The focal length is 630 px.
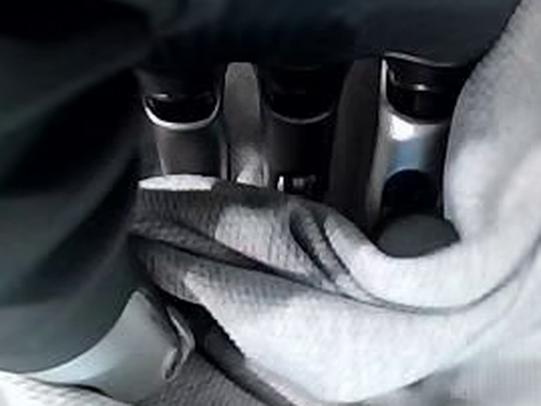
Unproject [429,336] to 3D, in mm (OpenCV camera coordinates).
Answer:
(22, 19, 88)

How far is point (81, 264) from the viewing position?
0.236ft

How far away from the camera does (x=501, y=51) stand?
90 millimetres

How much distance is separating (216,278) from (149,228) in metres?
0.013

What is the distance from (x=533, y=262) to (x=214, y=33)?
0.053 metres

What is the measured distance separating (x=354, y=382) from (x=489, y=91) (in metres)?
0.045

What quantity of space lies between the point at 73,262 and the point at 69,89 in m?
0.021

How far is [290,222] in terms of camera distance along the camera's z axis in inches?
3.71

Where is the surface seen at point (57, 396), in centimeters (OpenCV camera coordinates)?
(-3.2, 2.9, 9.1)

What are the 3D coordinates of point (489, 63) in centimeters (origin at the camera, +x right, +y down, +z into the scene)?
(3.0, -1.9, 9.0)

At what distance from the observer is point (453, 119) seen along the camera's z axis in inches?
3.57

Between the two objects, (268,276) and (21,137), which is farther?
(268,276)

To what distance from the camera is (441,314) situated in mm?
91

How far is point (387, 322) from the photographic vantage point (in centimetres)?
8.8

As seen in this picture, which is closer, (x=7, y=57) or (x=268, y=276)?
(x=7, y=57)

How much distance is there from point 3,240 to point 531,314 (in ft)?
0.239

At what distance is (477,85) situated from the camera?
9.0cm

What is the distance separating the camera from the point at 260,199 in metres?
0.096

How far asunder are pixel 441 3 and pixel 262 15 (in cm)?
2.4

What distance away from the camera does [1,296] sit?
6.7cm
